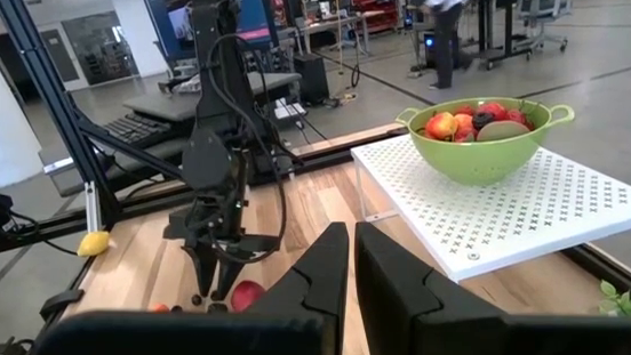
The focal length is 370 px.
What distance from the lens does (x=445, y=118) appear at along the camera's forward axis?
43.5 centimetres

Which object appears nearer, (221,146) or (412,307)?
(412,307)

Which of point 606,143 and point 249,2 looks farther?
point 606,143

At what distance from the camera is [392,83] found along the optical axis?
4.332 m

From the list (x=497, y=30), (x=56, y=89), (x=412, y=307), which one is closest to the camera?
(x=412, y=307)

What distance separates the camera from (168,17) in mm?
1293

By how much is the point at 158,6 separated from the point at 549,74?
361.3 cm

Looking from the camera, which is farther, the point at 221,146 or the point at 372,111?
the point at 372,111

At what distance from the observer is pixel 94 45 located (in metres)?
4.324

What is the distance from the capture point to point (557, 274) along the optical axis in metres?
0.471

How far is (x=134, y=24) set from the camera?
4.288 meters

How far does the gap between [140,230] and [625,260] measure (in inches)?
32.45

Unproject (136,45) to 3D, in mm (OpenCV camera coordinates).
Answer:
(-2103, -1559, 4355)

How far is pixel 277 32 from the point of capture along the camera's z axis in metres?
1.043

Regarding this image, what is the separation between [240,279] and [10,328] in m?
1.960

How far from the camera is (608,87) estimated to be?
3.004 meters

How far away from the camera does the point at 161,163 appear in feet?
2.713

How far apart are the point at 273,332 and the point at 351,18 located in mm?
5221

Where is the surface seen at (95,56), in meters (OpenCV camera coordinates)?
(-2.595, -1.429, 4.364)

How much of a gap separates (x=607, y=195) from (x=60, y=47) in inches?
206.09

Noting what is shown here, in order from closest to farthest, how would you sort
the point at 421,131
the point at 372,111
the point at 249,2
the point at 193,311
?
the point at 421,131, the point at 193,311, the point at 249,2, the point at 372,111

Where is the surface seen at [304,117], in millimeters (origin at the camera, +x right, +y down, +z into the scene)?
(-110, -618, 3809)

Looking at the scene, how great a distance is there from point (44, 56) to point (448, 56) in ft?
12.676
